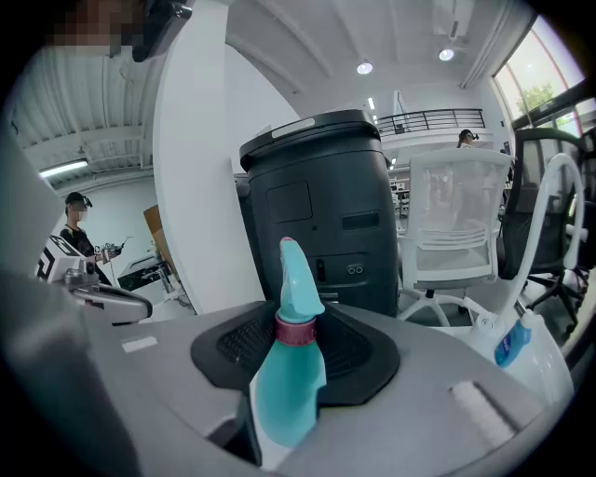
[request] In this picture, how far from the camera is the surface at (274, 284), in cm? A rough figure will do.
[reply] 58 cm
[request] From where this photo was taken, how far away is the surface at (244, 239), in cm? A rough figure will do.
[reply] 49 cm
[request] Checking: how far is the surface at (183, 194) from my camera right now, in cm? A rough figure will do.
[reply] 32 cm
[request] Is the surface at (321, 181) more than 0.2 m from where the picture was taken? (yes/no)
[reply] Yes
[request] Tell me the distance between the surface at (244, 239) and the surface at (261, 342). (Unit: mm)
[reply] 453 mm
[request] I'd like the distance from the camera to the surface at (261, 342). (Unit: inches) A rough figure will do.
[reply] 3 in
